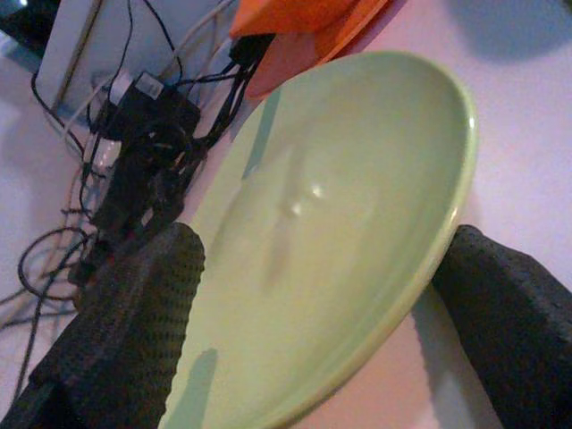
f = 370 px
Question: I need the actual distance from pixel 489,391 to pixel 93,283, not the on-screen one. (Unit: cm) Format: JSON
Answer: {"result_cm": 47.1}

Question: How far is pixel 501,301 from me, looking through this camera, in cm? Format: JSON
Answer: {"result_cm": 7.0}

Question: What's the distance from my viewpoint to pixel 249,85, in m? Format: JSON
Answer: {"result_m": 0.334}

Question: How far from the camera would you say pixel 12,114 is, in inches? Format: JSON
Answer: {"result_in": 22.8}

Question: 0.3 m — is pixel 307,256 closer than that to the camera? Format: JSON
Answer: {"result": true}

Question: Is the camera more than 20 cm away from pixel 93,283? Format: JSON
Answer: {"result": true}

